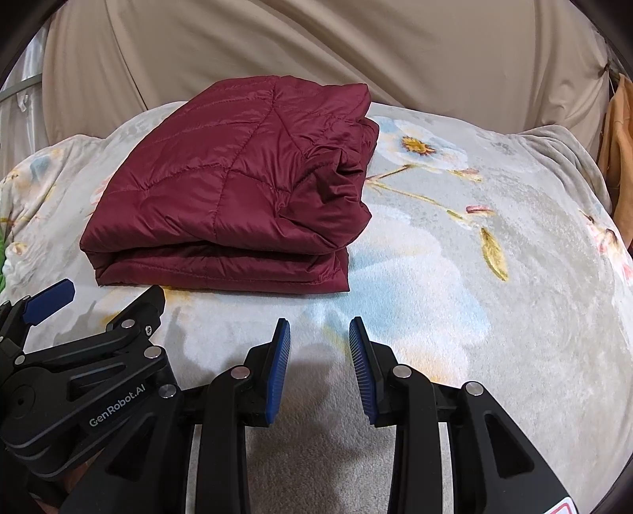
Q: Looking at this photo, what's the depth of point (x=293, y=452)?
Options: 63 millimetres | 96 millimetres
A: 96 millimetres
Q: Looking at this photo, what's the depth of point (x=491, y=218)?
Options: 831 millimetres | 220 millimetres | 427 millimetres
A: 220 millimetres
Q: Looking at this photo, what's the depth of point (x=443, y=344)?
Options: 138 millimetres | 221 millimetres | 87 millimetres
A: 138 millimetres
Q: Looking at this photo, what's the depth of point (x=248, y=327)?
Options: 150 millimetres | 47 millimetres | 26 millimetres | 84 millimetres
A: 150 millimetres
Q: Looking at this photo, what's the depth of point (x=378, y=339)?
Options: 50 millimetres | 144 millimetres | 243 millimetres | 85 millimetres
A: 144 millimetres
Q: Looking at this photo, what's the depth of point (x=431, y=228)?
Options: 55 millimetres | 412 millimetres | 210 millimetres | 107 millimetres
A: 210 millimetres
Q: Distance between point (x=293, y=452) and point (x=443, y=344) please
Options: 364 millimetres | 112 millimetres | 202 millimetres
A: 112 millimetres
Q: Give me the range from the camera to point (x=449, y=302).
Options: 28 millimetres | 89 millimetres | 159 millimetres | 50 millimetres
A: 159 millimetres
